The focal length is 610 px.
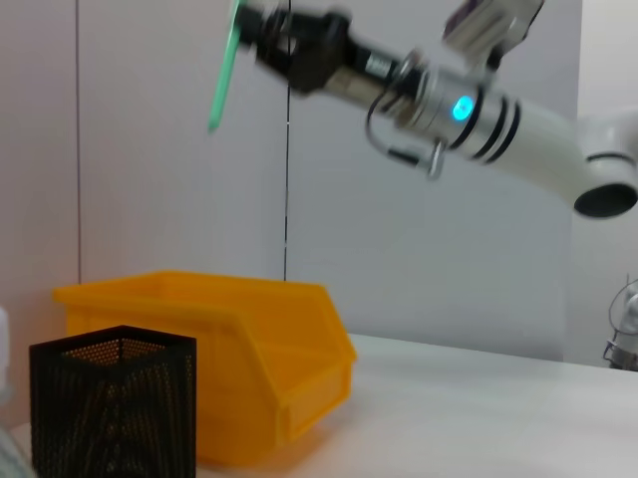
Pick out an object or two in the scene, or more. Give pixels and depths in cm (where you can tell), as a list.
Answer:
- pen holder (110, 403): 33.3 cm
- green stick (227, 65)

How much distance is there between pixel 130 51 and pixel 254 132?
249 millimetres

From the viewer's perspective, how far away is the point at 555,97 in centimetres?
77.1

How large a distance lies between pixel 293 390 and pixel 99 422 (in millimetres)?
144

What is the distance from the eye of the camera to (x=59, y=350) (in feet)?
1.253

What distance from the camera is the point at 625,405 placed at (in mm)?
603

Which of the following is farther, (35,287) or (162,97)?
(162,97)

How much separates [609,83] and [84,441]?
2.271 m

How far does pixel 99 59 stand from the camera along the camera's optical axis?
584 mm

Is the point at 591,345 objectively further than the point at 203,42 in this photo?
Yes

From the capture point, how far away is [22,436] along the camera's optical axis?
50.3cm

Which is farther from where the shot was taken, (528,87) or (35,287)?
(528,87)

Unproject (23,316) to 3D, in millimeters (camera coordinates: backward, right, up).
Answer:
(-523, -246, -64)

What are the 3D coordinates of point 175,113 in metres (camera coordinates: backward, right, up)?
(-0.688, -0.154, 0.146)

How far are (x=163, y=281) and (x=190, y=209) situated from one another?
0.441ft

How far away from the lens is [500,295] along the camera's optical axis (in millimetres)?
811

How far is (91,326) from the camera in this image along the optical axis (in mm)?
493

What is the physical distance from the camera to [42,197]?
0.534 metres
